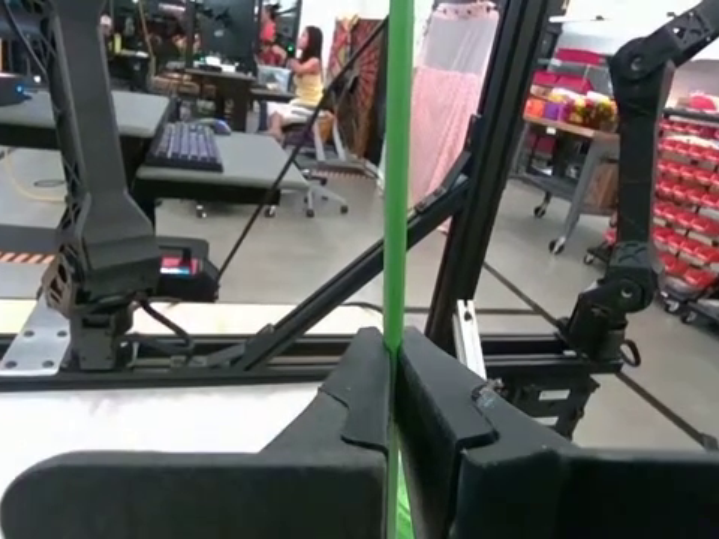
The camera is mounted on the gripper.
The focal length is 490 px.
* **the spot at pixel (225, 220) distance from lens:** 138.6 inches
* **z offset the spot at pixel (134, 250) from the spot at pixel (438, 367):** 13.4 inches
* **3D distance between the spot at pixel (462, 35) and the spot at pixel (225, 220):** 91.2 inches
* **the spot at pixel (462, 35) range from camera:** 149.3 inches
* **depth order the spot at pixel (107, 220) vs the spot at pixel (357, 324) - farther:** the spot at pixel (357, 324)
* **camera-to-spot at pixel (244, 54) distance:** 131.6 inches
